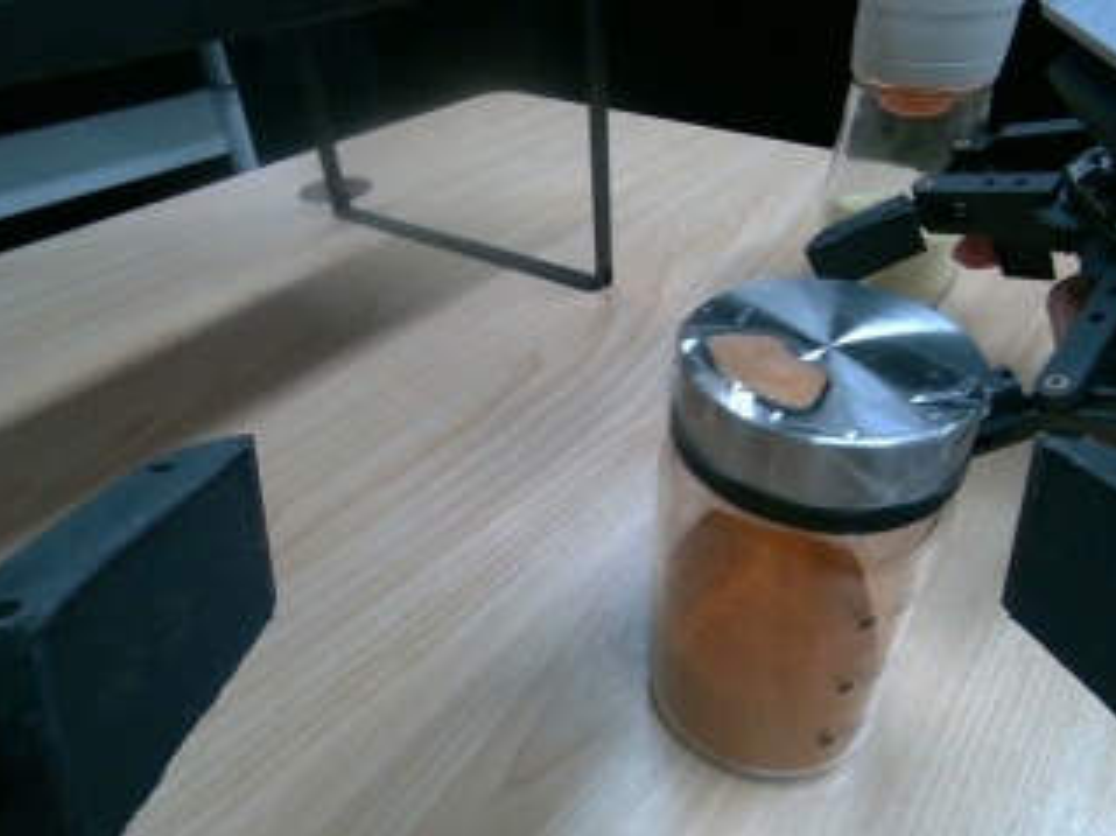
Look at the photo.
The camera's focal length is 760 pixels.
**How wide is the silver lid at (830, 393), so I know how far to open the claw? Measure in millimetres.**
~52 mm.

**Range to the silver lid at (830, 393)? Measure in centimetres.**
~12.9 cm.

